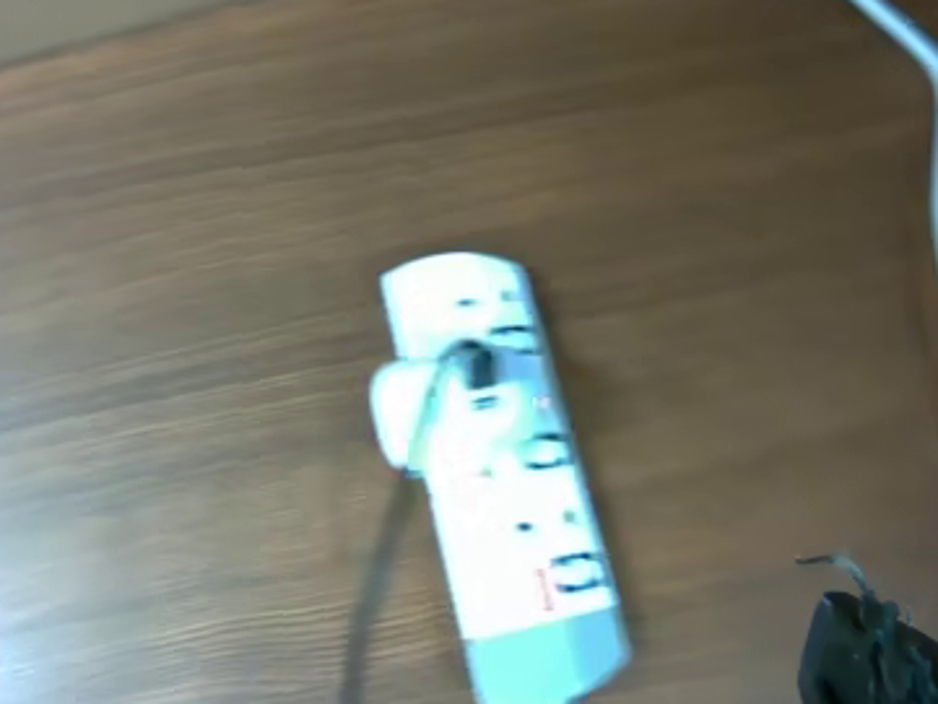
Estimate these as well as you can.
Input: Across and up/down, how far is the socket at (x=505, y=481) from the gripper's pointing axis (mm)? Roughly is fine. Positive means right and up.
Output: (+45, -146)
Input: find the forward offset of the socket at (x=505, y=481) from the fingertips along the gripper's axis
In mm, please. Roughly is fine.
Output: 237
